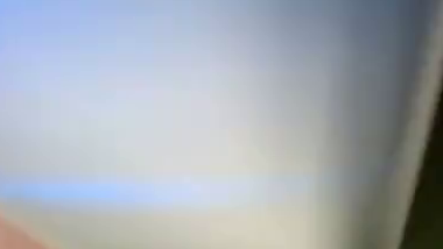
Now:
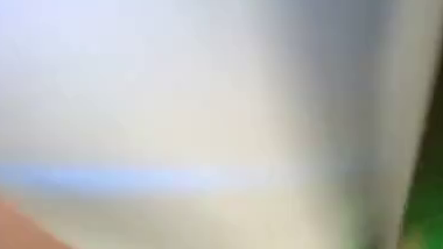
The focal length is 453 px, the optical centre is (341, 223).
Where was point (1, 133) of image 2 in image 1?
[1, 214]
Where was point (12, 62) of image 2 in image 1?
[17, 148]
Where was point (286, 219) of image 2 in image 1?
out of view
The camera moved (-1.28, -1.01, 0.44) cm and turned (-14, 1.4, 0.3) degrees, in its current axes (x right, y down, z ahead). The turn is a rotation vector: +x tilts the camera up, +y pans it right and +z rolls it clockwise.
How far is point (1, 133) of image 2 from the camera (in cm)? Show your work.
In image 1: (1, 214)
Lens distortion: too large to triangulate
Depth by eye: about 13.2 cm
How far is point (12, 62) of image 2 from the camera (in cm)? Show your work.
In image 1: (17, 148)
Lens distortion: too large to triangulate
Depth by eye: about 10.7 cm
